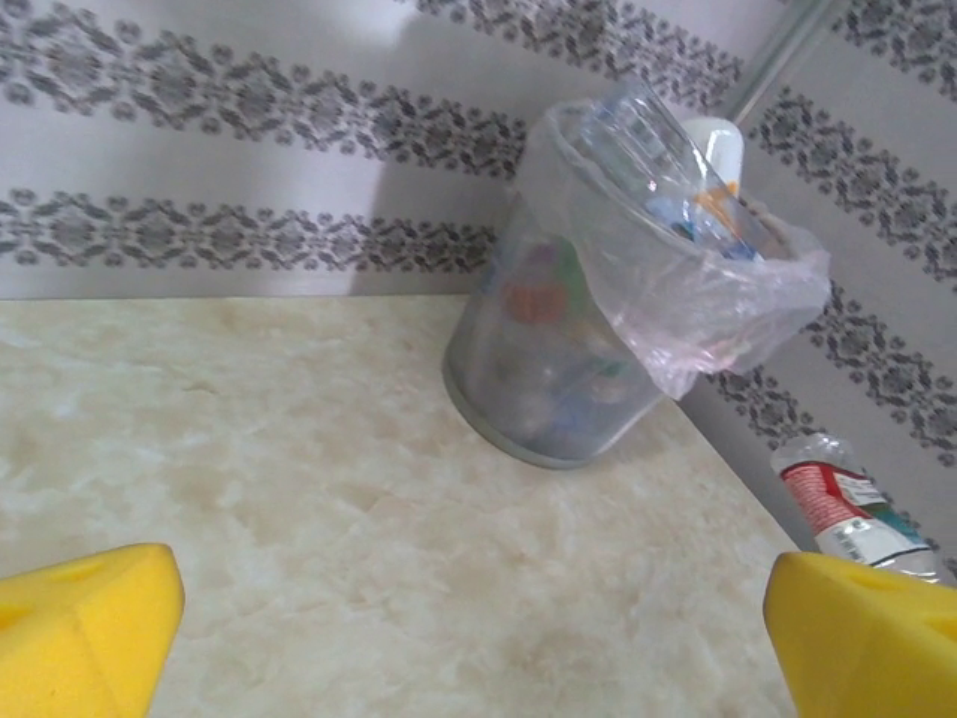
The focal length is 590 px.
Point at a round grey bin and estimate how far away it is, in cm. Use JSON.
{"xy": [576, 352], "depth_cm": 50.6}
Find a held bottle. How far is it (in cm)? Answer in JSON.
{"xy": [841, 506], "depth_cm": 33.3}
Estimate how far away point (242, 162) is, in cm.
49.1
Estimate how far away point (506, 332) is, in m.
0.54
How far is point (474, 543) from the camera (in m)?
0.51
